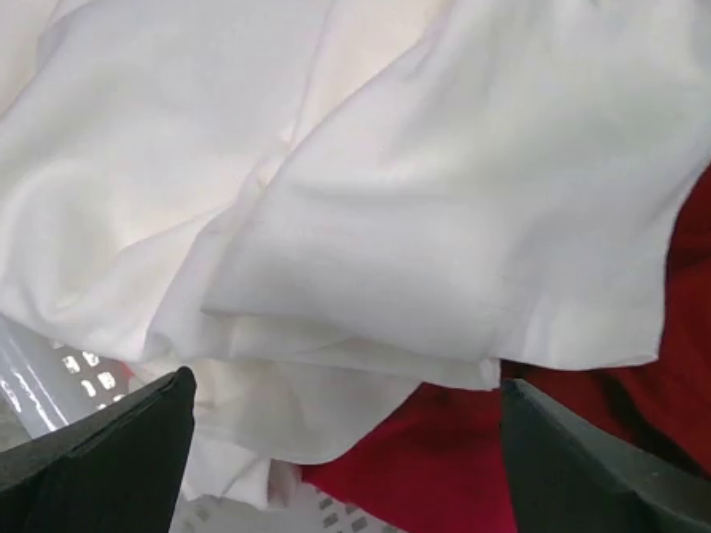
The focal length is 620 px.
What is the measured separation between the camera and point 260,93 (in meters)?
0.17

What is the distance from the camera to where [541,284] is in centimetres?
16.0

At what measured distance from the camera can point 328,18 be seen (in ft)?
0.55

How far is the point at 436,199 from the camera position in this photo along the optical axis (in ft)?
0.48

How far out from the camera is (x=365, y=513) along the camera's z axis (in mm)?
232

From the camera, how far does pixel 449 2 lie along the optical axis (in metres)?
0.16

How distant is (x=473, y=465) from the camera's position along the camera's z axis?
212mm

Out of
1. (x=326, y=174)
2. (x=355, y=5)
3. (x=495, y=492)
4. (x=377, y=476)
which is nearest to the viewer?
(x=326, y=174)

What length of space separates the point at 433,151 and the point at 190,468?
0.412 feet

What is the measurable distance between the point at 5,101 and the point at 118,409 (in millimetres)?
123

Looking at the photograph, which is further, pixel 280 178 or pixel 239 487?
pixel 239 487

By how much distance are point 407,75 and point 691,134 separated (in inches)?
3.02

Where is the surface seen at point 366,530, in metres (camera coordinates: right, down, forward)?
(0.004, 0.098, 0.224)

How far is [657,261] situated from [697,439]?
0.175ft

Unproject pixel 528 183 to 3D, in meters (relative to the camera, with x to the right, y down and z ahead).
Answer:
(0.042, -0.020, 0.153)

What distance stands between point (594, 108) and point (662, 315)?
0.06 m

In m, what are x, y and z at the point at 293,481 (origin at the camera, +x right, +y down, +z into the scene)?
(-0.026, 0.088, 0.250)

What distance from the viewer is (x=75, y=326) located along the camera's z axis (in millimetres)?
168

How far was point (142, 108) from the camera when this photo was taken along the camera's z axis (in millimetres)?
174

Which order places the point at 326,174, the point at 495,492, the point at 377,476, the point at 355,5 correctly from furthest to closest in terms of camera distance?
the point at 377,476
the point at 495,492
the point at 355,5
the point at 326,174

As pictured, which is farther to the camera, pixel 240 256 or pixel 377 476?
pixel 377 476

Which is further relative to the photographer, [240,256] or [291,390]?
[291,390]

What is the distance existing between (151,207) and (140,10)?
52mm
